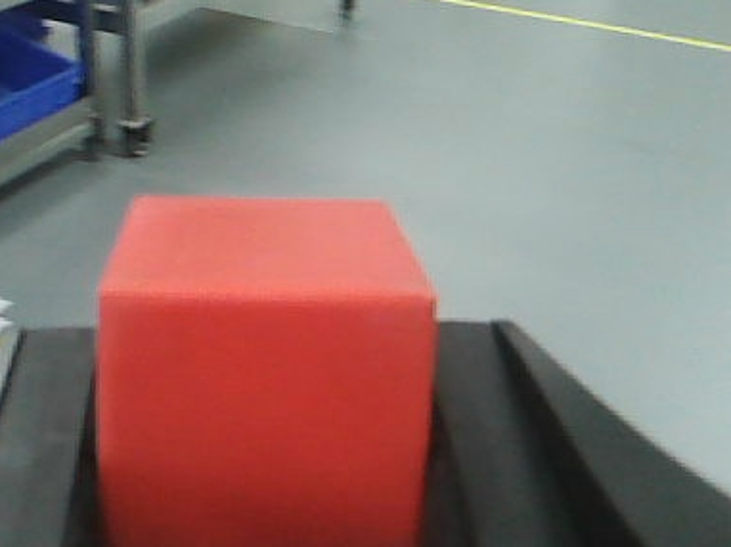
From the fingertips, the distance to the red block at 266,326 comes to 0.034m.
